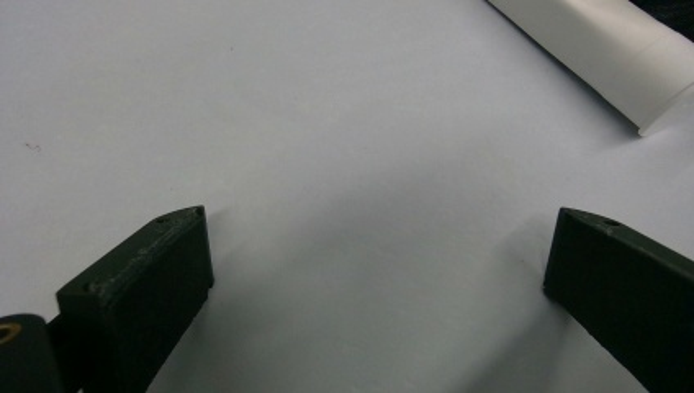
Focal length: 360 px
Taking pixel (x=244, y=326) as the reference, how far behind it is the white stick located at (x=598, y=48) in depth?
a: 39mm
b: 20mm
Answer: b
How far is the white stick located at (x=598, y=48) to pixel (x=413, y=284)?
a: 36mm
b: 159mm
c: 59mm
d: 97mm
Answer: d
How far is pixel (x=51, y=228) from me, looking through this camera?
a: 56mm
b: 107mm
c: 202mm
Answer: b
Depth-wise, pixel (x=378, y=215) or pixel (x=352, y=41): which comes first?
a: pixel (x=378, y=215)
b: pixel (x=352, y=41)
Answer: a
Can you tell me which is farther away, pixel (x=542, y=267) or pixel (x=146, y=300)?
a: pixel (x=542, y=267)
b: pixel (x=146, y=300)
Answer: a
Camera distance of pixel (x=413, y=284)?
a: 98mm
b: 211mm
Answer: a
